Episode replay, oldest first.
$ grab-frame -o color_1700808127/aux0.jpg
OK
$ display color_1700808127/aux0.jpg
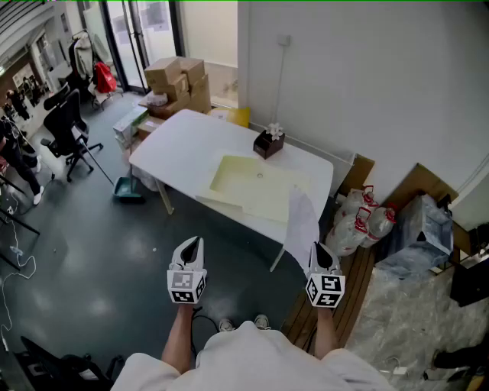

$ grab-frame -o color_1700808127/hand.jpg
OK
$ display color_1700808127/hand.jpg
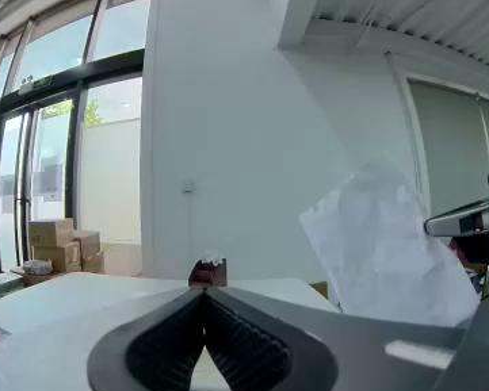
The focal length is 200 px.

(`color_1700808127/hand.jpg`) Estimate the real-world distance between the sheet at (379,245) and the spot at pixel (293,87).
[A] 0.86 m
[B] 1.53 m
B
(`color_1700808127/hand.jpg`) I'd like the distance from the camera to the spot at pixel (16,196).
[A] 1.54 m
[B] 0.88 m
A
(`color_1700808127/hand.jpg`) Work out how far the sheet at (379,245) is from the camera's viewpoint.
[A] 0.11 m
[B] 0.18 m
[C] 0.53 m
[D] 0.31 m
D
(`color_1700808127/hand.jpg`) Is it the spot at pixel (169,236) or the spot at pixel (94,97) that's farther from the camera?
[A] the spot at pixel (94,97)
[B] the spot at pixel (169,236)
A
